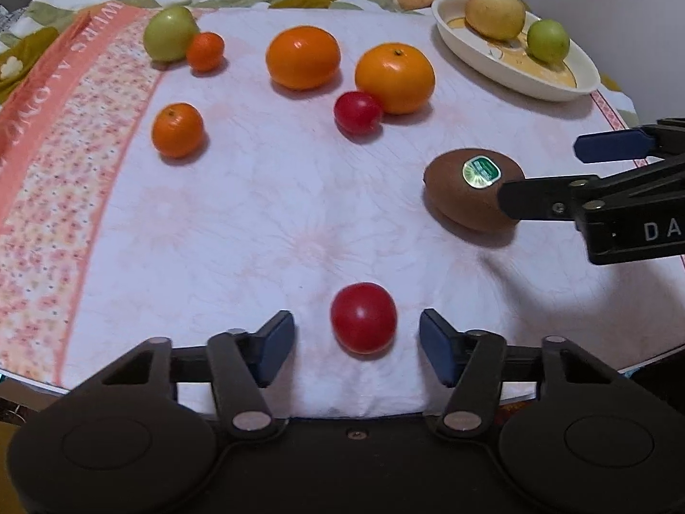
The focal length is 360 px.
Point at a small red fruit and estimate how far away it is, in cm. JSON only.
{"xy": [364, 318], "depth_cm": 14.6}
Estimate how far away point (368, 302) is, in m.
0.149
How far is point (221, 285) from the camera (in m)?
0.177
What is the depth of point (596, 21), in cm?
75.1
